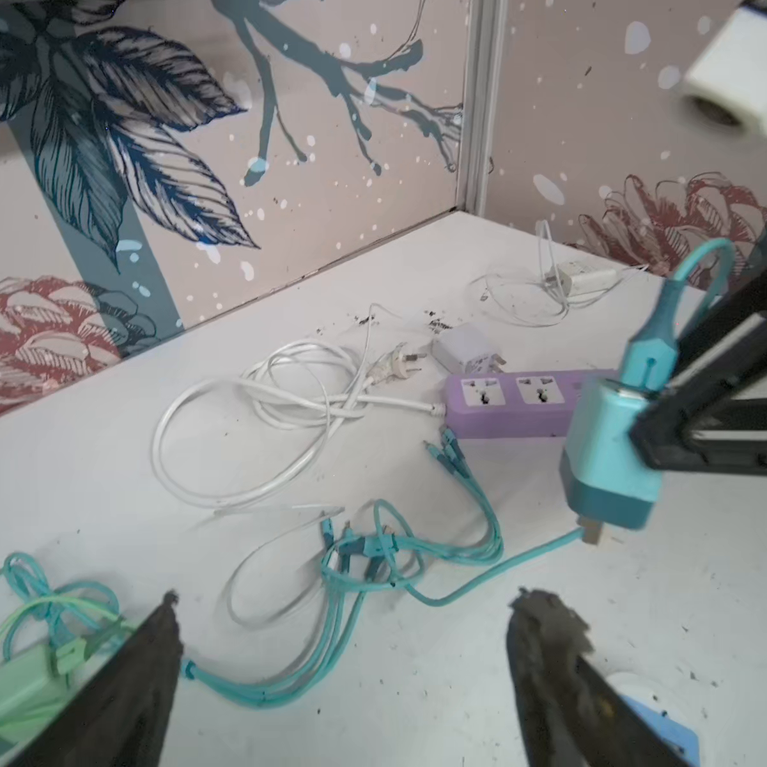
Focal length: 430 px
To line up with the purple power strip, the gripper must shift right.
